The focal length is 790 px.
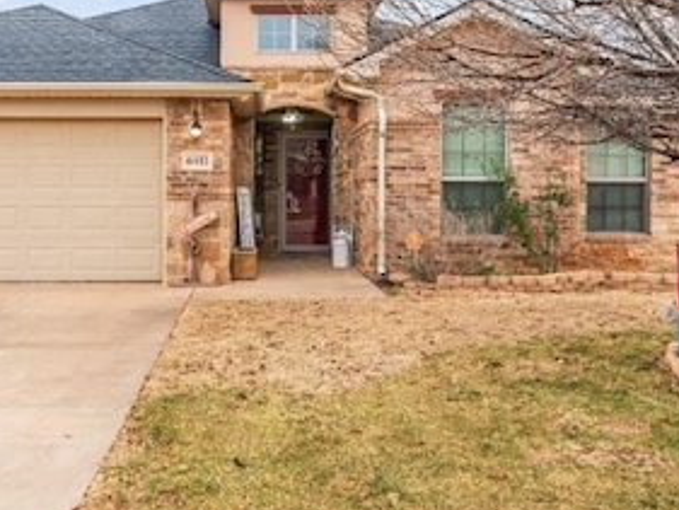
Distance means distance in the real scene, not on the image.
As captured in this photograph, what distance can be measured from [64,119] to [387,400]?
7.26 metres

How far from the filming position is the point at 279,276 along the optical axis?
12.0m

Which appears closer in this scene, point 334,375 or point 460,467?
point 460,467

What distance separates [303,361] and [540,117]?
2.78 meters

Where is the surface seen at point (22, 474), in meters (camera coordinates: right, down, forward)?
(-1.63, 1.12, 4.24)

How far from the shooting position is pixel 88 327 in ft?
26.4

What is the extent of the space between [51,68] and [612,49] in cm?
809

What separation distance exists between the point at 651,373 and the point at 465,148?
5.74m

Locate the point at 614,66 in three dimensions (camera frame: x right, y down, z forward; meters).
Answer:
(1.84, -1.26, 5.18)

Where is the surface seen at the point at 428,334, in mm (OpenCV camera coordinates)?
(879, 759, 7888)

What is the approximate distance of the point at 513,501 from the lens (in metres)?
3.91

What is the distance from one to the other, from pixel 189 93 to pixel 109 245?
242 centimetres

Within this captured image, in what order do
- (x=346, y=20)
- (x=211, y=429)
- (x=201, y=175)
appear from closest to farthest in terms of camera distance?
(x=211, y=429) < (x=346, y=20) < (x=201, y=175)

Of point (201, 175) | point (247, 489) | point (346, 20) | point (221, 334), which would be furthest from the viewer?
point (201, 175)

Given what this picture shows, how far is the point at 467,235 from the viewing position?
452 inches

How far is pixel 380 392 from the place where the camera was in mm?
5828

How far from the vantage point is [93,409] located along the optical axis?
17.6 ft

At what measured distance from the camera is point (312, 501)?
3.89m

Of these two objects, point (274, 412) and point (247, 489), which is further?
point (274, 412)

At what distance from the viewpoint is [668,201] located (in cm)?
1158

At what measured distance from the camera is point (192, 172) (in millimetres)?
10840

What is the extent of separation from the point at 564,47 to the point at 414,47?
1121mm

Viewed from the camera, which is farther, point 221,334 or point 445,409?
point 221,334
